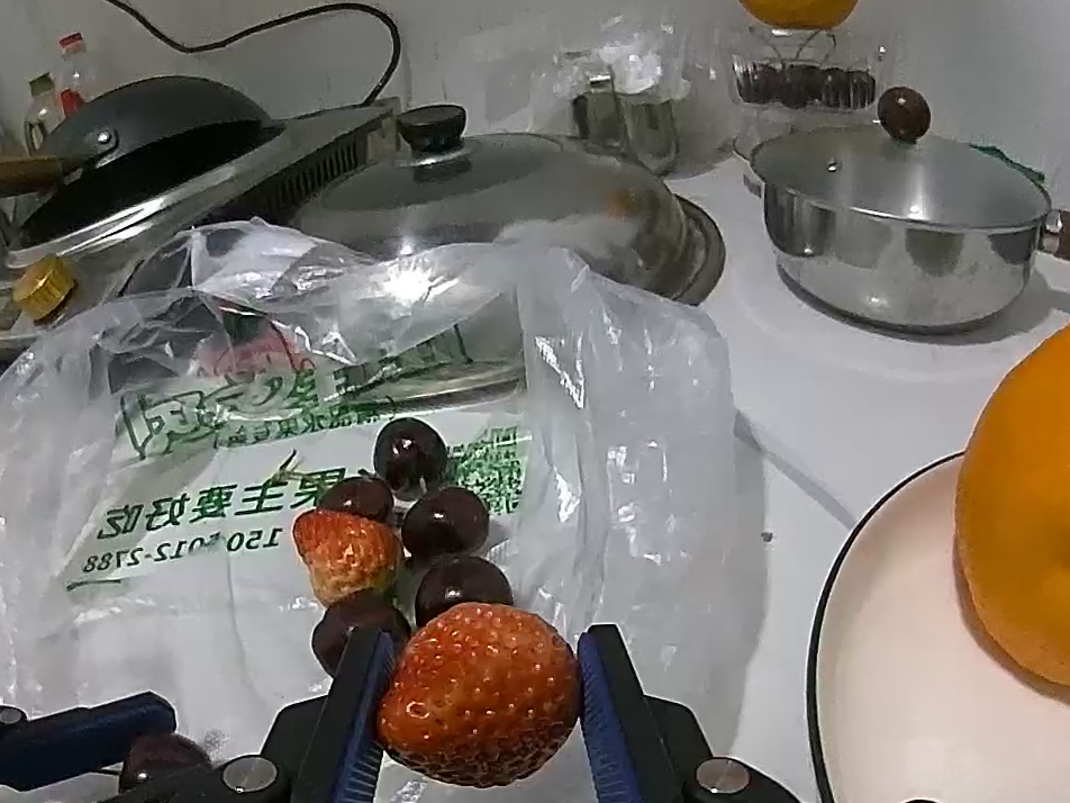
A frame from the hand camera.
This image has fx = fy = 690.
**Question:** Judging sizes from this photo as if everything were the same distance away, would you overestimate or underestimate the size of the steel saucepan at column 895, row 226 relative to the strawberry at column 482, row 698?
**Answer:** underestimate

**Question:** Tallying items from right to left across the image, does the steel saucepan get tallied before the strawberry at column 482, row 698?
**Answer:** yes

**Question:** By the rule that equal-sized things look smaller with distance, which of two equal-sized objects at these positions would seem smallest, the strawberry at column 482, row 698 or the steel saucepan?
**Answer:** the steel saucepan

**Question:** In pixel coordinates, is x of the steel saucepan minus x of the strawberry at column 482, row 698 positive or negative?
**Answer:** positive

